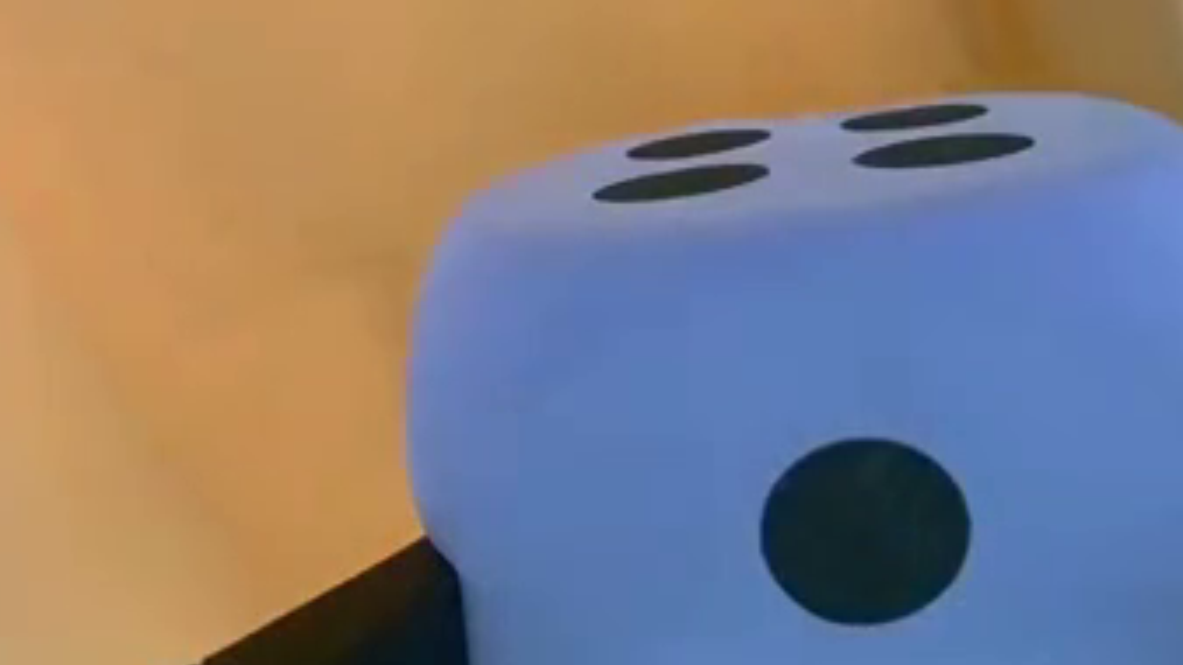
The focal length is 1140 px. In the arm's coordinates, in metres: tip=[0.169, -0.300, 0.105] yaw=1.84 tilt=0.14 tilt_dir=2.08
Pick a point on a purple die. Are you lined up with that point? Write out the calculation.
Purple die: at (845, 512)
Going straight down, the gripper lands at: (856, 571)
Error right in the image ≈ -0.005 m
Error up in the image ≈ 0.013 m
Image right, in the arm's axes = (cos(yaw), sin(yaw)) = (cos(1.84), sin(1.84)) = (-0.266, 0.964)
Image up, in the arm's axes = (-sin(yaw), cos(yaw)) = (-0.964, -0.266)
Move = error right * image right + error up * image up = -0.005 * (-0.266, 0.964) + 0.013 * (-0.964, -0.266) = (-0.011, -0.008) m
Target = tip + move = (0.169, -0.300) + (-0.011, -0.008) = (0.158, -0.308) m
Distance to move = sqrt((-0.011)^2 + (-0.008)^2) = 0.014 m
Lined up (within 0.02 m)? 0.014 < 0.02, so yes
